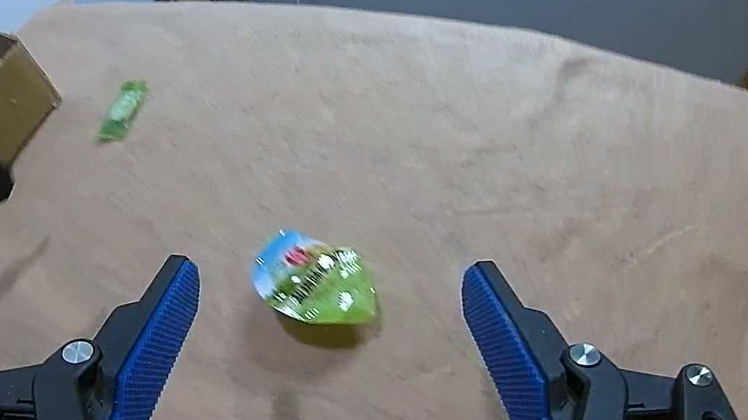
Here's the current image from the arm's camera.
What is the true length of the small green jelly cup, not its size in pixels? 51mm.
